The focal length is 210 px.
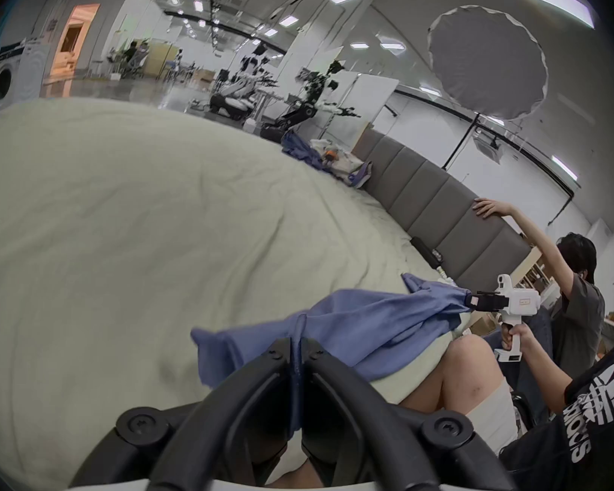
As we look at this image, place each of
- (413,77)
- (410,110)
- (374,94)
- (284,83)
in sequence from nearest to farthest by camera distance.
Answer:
(374,94) < (284,83) < (413,77) < (410,110)

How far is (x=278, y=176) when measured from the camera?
24.75 inches

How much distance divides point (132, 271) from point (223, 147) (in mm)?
551

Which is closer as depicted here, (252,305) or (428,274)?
(252,305)

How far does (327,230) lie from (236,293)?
313 millimetres

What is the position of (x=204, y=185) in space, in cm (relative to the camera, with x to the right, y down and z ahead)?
(-19.7, -11.7, 37.3)

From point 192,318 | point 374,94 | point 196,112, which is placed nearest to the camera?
point 192,318

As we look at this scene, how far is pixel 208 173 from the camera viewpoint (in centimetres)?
41.9

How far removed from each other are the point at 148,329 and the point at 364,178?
45.67 inches

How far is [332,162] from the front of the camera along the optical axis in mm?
1064

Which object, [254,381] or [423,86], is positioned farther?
[423,86]

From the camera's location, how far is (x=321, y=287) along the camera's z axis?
327mm

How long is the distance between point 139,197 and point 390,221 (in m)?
0.94

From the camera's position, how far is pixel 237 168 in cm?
51.6

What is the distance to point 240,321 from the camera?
0.684ft

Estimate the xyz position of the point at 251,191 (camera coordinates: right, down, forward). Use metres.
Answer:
(-0.122, -0.122, 0.457)

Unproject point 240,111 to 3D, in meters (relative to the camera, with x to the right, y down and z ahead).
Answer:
(-1.179, -2.470, 3.301)

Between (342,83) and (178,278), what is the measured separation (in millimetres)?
4180

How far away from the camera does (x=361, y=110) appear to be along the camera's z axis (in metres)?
2.68

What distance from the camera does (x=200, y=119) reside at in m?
0.77

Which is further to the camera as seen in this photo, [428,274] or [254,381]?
[428,274]

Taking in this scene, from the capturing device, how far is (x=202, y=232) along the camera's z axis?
0.28 metres

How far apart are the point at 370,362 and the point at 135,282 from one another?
0.935ft
